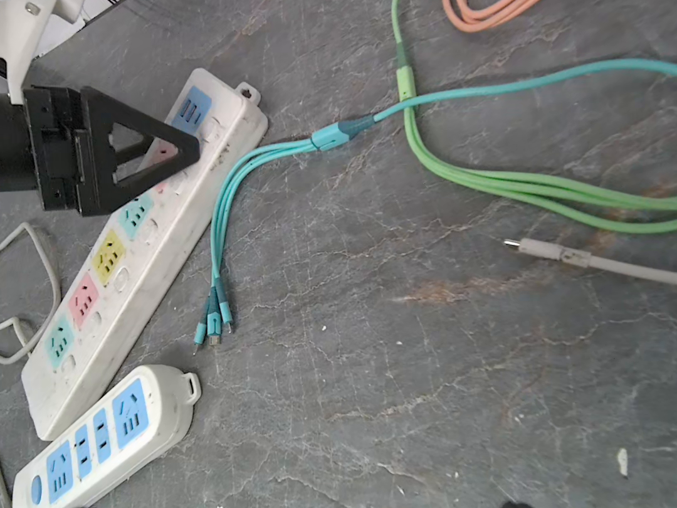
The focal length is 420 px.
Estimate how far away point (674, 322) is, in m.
0.159
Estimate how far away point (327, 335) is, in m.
0.243
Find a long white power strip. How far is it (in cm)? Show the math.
Position in the image: (155, 229)
Edge pixels: (36, 432), (238, 85)
Span in pixels = sqrt((238 - 36)^2 + (432 - 85)^2) = 402 px
True span ≈ 30.6 cm
Depth = focal length * true span / span in pixels = 420 * 30.6 / 402 = 32.0 cm
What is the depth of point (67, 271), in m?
0.439
